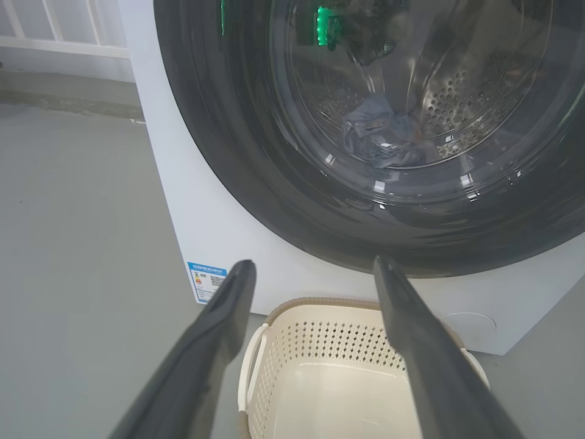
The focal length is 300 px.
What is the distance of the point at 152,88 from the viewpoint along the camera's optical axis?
1.051 feet

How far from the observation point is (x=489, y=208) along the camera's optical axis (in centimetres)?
29.8

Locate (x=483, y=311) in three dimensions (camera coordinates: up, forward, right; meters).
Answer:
(-0.141, 0.423, 0.291)

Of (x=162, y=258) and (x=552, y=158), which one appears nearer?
(x=552, y=158)

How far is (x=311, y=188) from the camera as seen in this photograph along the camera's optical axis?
0.330 m

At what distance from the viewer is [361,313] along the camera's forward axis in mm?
436

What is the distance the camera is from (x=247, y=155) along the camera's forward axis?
0.312 metres

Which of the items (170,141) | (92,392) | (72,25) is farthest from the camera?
(72,25)

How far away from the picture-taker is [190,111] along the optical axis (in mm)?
288

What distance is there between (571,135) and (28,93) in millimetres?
1483

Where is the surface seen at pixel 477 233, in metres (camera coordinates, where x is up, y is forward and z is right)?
(-0.015, 0.301, 0.201)

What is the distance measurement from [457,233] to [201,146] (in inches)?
11.41

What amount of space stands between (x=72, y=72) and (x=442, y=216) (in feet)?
4.660

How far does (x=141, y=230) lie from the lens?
28.01 inches

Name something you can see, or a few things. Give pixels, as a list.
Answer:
- clothes (381,138)
- glass (469,80)

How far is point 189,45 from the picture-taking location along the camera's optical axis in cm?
24.7

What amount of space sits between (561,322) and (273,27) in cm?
74.2

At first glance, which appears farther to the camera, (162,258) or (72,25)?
(72,25)
